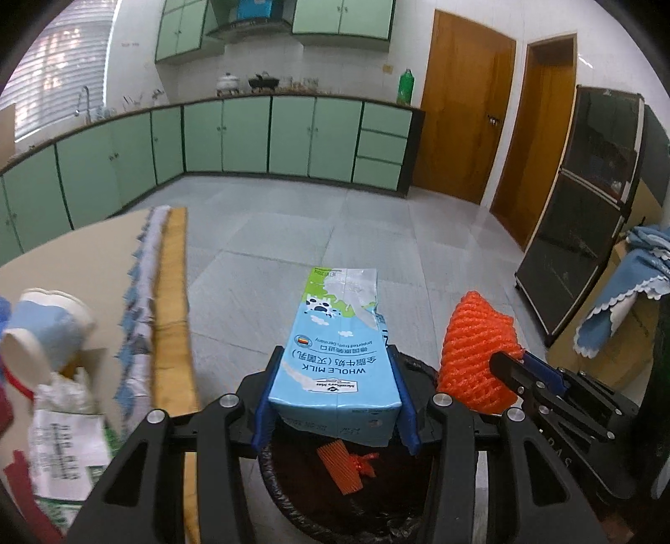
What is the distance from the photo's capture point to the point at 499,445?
0.06 metres

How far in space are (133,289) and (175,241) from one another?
0.12m

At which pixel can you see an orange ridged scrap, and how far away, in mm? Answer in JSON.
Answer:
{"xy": [341, 467], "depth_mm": 459}

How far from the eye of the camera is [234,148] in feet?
6.10

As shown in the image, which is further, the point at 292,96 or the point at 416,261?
the point at 292,96

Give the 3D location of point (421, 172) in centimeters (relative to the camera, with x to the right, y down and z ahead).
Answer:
(84.5, -110.9, 224.6)

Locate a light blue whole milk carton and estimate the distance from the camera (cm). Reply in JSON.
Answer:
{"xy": [339, 335], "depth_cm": 12.4}

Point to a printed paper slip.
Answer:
(67,444)

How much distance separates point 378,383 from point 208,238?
1341 mm

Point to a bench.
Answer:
[84, 255]

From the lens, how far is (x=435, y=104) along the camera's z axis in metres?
1.81

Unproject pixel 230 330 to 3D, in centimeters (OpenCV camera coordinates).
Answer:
(-35.0, 15.2, 79.5)

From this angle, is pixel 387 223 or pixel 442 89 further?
pixel 442 89

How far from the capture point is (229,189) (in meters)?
1.77

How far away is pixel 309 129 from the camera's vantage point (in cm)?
171.1

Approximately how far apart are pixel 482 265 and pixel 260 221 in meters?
1.30

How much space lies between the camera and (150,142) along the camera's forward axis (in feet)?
4.70

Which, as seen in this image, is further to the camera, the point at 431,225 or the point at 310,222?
the point at 431,225

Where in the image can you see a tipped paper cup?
(50, 322)

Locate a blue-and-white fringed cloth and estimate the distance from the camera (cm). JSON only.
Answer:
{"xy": [145, 293], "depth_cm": 19.3}

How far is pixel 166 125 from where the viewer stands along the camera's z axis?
1533 millimetres

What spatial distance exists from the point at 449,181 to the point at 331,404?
8.789ft

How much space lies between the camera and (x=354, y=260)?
118.1 cm
